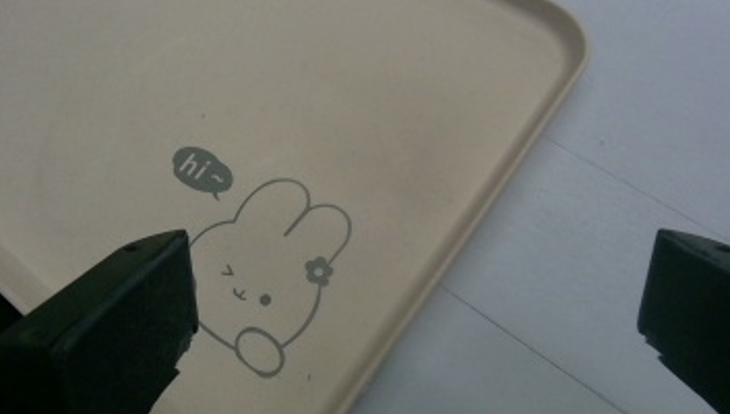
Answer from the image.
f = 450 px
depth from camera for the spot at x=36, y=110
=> About 8.6 inches.
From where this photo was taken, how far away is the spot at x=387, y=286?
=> About 7.0 inches.
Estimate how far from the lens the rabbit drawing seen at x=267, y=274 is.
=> About 7.1 inches.
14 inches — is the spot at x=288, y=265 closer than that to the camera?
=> Yes.
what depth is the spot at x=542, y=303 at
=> About 6.9 inches.
